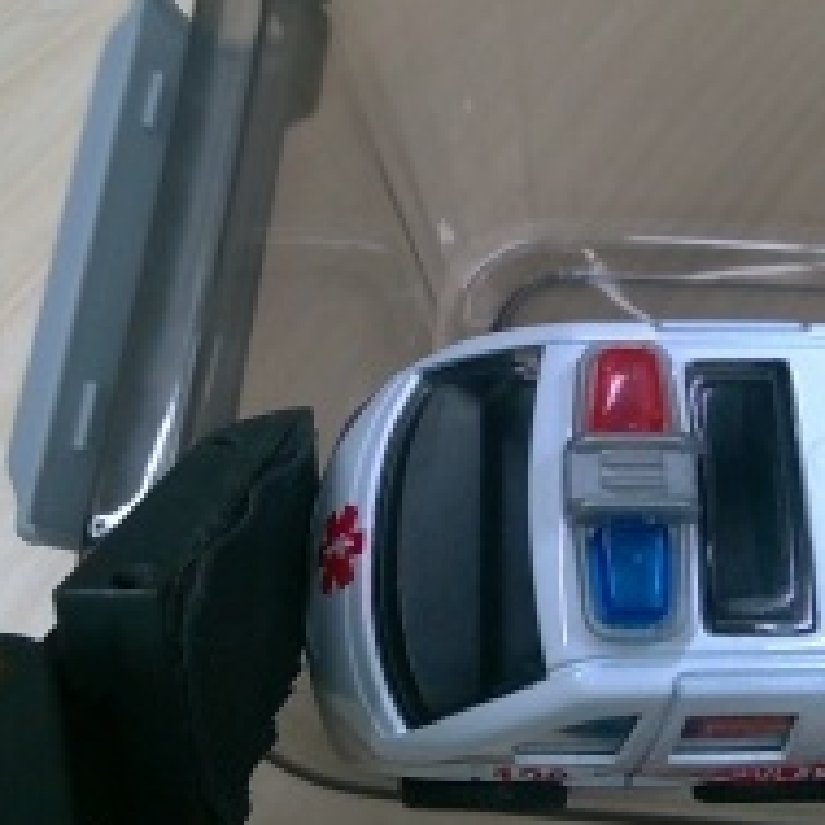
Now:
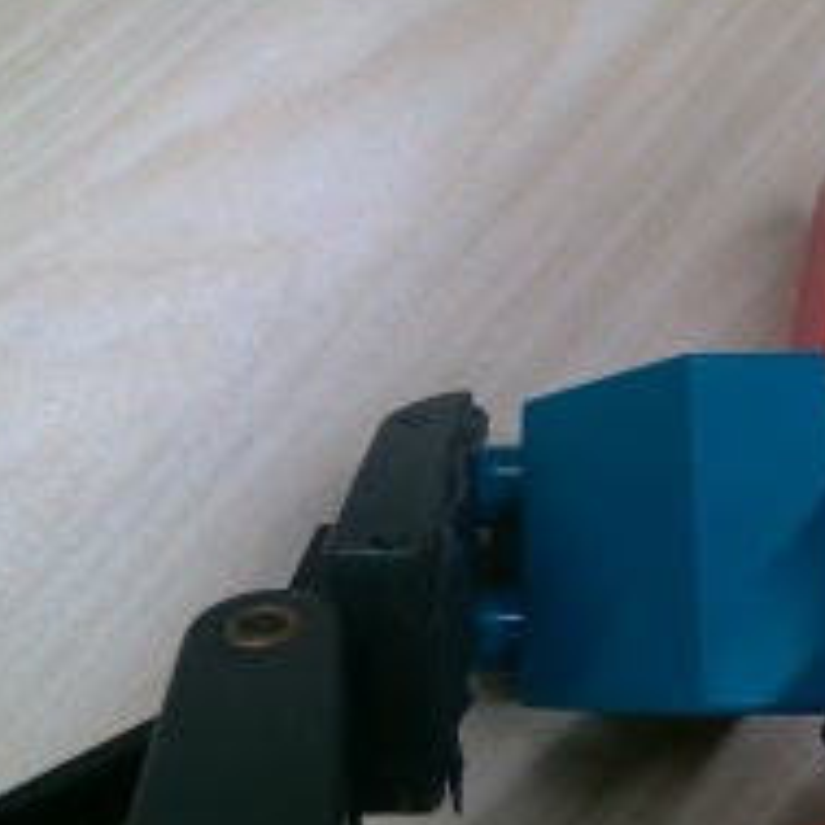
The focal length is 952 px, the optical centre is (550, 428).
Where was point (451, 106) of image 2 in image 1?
out of view
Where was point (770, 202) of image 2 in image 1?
out of view
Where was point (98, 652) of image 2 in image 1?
out of view
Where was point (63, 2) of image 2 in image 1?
out of view
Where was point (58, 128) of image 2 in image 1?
out of view
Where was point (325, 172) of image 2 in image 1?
out of view
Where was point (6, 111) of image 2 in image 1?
out of view
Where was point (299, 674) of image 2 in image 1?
on the gripper
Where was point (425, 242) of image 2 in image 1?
out of view
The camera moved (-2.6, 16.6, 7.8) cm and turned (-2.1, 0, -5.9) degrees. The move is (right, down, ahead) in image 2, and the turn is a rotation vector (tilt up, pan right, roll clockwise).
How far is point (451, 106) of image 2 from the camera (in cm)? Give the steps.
Same point in image 1: out of view, so can't triangulate
Depth by eye ≈ 13.0 cm
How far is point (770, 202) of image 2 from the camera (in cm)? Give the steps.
Same point in image 1: out of view, so can't triangulate
Depth by eye ≈ 12.7 cm
